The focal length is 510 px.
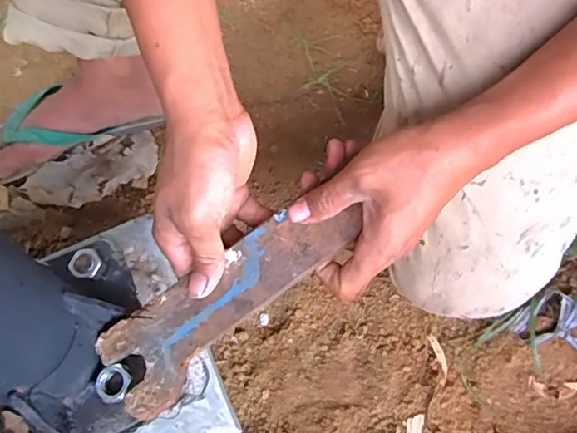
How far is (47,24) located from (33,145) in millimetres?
154

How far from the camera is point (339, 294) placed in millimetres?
358

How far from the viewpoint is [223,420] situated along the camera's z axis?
40.3cm

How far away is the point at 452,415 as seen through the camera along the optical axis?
46.2 centimetres

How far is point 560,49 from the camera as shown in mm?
305

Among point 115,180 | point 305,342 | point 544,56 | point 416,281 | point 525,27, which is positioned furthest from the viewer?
point 115,180

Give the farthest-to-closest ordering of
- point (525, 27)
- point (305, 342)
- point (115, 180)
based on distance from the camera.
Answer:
point (115, 180) → point (305, 342) → point (525, 27)

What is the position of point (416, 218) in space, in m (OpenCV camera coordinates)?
(0.083, 0.002, 0.334)

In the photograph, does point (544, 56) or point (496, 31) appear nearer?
point (544, 56)

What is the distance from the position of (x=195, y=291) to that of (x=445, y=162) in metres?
0.18

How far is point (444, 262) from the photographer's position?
40.9 cm

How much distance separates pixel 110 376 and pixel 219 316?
0.288ft

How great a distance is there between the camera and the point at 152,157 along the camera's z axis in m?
0.62

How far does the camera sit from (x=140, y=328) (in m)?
0.35

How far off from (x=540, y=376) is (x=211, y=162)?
0.35m

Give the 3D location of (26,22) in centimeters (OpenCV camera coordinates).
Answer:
(-25.0, -18.5, 48.4)

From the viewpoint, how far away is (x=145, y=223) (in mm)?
474

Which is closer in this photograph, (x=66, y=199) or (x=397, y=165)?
(x=397, y=165)

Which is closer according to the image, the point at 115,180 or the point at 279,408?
the point at 279,408

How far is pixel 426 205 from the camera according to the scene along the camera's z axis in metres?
0.33

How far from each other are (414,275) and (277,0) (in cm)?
48.8

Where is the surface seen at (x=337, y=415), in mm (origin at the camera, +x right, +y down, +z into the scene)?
(45, 180, 462)

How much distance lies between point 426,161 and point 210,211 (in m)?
0.14
